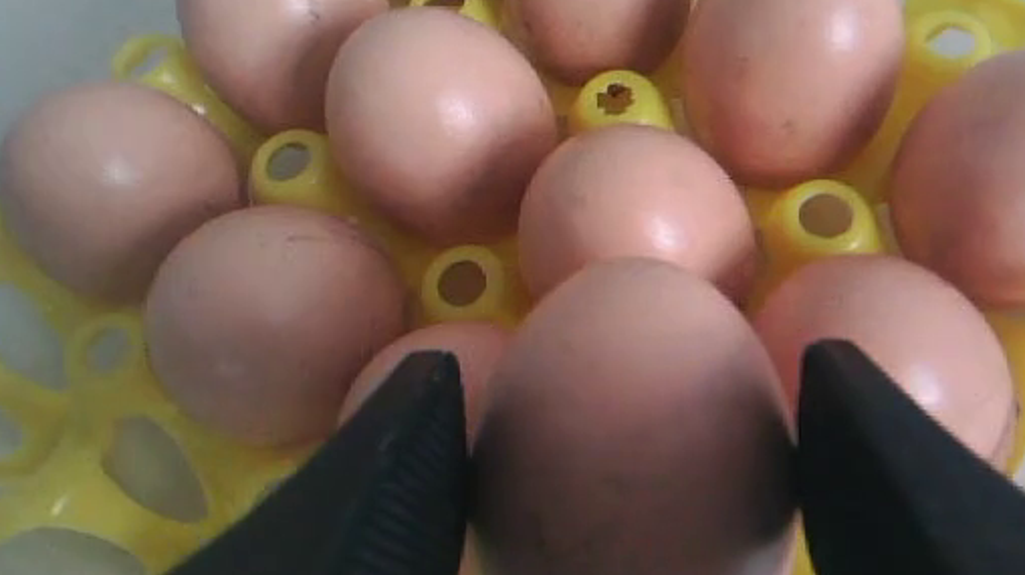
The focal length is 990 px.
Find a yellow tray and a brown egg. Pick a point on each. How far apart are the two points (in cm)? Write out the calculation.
Yellow tray: pixel (65, 481), depth ≈ 18.3 cm
Brown egg: pixel (109, 168), depth ≈ 17.4 cm
Offset in the image plane ≈ 5.8 cm
Depth offset = 18.3 - 17.4 = 0.9 cm
Total distance = sqrt(offset in the image plane^2 + depth offset^2) = sqrt(5.8^2 + 0.9^2) = 5.9 cm
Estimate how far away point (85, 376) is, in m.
0.180
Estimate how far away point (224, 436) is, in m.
0.165
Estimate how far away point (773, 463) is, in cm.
10.5
